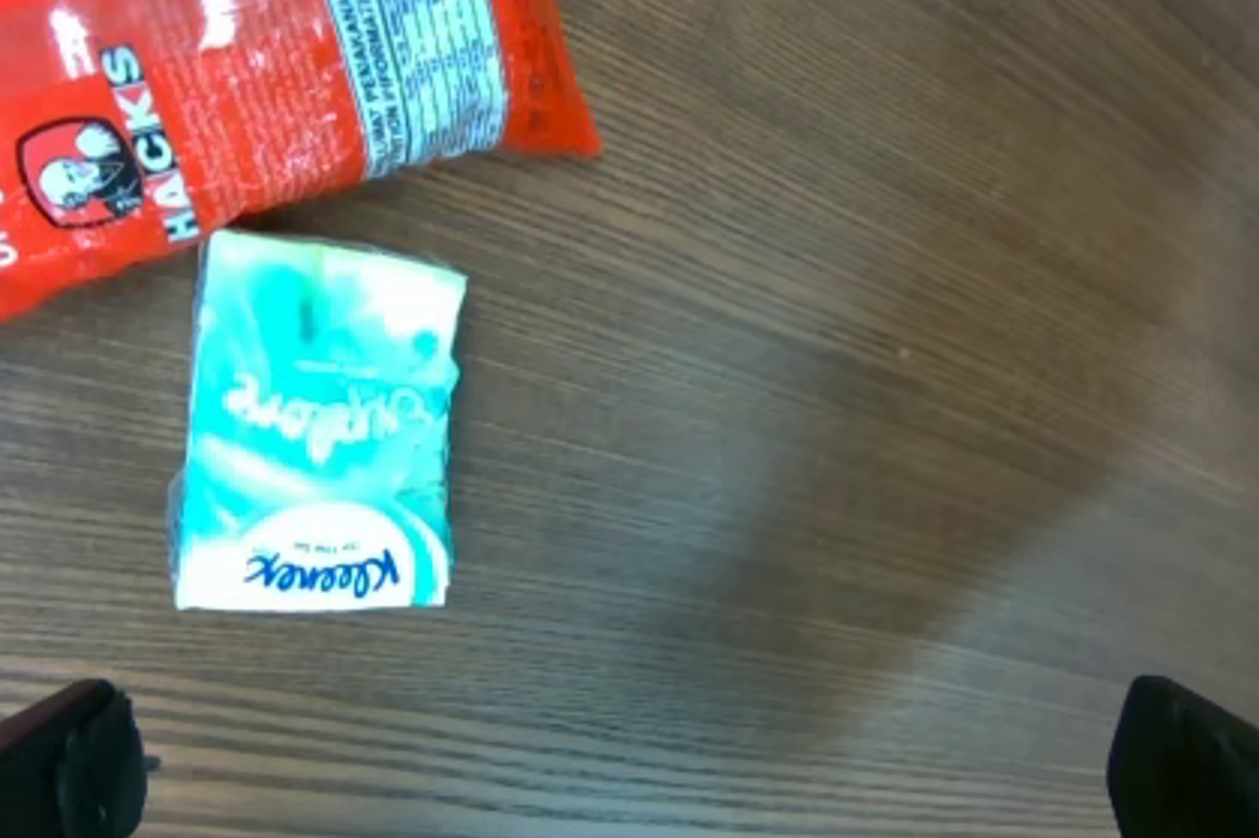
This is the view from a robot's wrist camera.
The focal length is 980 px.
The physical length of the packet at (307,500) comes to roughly 0.071 m.
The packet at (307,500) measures 0.050 m across.
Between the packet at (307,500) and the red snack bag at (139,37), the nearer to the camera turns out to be the red snack bag.
